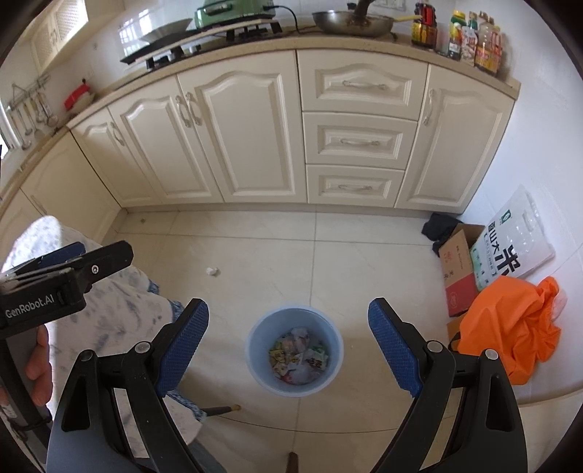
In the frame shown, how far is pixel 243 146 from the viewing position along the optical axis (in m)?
0.74

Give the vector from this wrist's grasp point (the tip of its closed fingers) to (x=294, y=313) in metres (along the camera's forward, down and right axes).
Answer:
(0.439, 0.159, 0.021)

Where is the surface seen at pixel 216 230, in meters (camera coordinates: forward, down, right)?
(1.016, -0.042, -0.323)

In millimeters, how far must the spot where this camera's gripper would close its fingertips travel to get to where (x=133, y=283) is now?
391

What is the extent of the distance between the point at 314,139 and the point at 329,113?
10.9 cm

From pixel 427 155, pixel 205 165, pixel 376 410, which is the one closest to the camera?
pixel 376 410

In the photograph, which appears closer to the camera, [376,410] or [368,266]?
[376,410]

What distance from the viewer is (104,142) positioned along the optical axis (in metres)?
0.72

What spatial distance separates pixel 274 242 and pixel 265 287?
8.03 inches

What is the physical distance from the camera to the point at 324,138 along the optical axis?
2.223ft

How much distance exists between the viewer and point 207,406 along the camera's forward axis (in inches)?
22.89

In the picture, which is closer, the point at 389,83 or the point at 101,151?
the point at 389,83

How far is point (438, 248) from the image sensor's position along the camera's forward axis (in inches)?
31.87

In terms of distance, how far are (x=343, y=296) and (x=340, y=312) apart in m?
0.06

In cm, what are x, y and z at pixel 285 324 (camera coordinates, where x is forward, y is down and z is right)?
(61.8, 24.7, -0.2)

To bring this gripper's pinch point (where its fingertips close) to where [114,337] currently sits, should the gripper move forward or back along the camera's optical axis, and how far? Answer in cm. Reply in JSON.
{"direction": "forward", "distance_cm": 6.8}

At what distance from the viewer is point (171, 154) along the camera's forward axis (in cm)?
78.8

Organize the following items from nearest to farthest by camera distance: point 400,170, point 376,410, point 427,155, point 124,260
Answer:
point 124,260 → point 376,410 → point 427,155 → point 400,170

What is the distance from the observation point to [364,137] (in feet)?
2.12

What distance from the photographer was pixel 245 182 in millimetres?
892

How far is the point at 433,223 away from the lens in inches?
33.79

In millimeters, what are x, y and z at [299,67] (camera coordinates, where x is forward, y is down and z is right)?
(484, -469, 37)

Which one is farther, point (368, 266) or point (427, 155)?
point (368, 266)

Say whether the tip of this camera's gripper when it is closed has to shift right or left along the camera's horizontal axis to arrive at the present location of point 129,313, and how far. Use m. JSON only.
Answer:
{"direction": "left", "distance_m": 0.209}

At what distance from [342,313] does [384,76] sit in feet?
2.53

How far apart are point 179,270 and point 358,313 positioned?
0.76 meters

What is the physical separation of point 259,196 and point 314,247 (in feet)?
1.04
